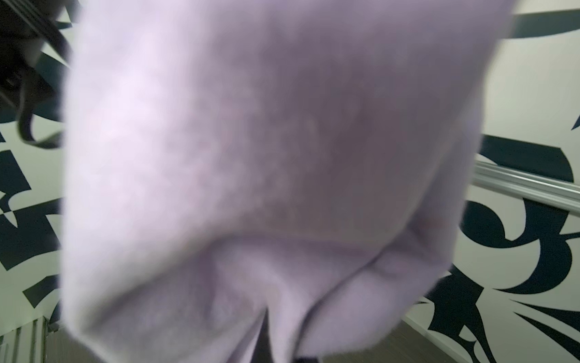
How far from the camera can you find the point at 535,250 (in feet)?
1.350

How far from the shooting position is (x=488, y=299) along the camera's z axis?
48.3 centimetres

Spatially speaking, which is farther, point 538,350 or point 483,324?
point 483,324

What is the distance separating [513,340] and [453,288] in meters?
0.120

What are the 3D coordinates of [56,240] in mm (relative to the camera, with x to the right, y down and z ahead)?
(-580, 138, 550)

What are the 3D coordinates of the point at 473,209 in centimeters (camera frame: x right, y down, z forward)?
(36.2, 5.2, 46.3)

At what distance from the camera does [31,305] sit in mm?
557

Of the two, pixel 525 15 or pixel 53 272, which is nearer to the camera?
pixel 525 15

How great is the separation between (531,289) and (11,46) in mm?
705

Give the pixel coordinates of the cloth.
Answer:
(254, 155)

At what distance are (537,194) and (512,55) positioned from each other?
205 millimetres

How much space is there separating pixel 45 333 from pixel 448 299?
3.257ft

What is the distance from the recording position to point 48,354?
0.508 meters

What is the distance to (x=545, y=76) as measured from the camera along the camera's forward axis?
1.143 ft

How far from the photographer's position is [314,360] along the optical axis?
63mm

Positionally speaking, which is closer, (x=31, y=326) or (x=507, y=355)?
(x=507, y=355)

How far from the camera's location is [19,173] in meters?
0.470

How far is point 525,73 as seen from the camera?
361 mm
